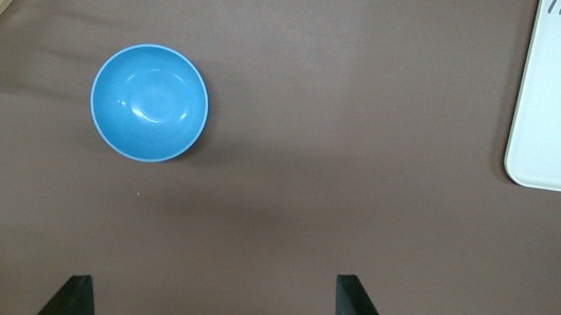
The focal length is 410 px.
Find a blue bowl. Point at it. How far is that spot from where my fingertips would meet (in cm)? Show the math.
Where the fingertips would meet: pixel (216, 284), depth: about 16.4 cm
Blue bowl: pixel (150, 94), depth: about 50.7 cm
Ahead = object depth - fingertip depth = 50.7 - 16.4 = 34.3 cm
Right of the fingertips: about -10.3 cm
Down from the fingertips: about -10.4 cm
Distance = sqrt(ahead^2 + right^2 + down^2) = sqrt(34.3^2 + (-10.3)^2 + (-10.4)^2) = 37.3 cm
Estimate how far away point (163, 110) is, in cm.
51.1
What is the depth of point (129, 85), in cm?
49.7
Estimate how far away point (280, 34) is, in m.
0.511
